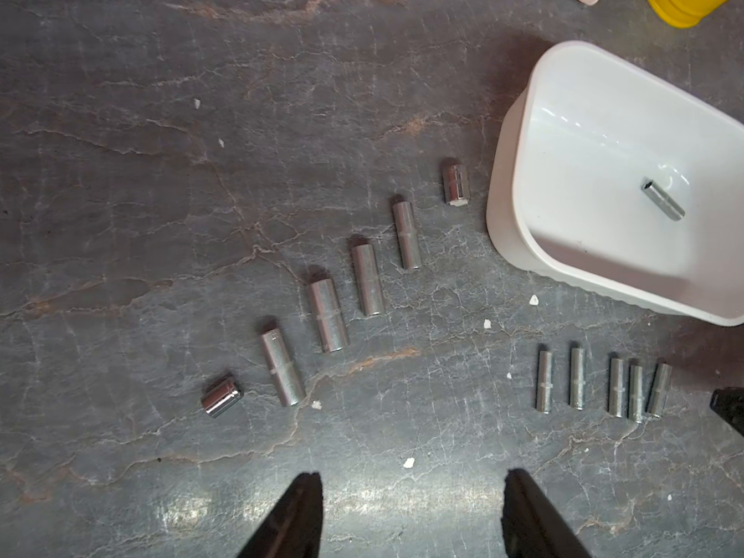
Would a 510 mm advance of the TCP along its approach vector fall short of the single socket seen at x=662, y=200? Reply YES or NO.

NO

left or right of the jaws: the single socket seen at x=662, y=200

right

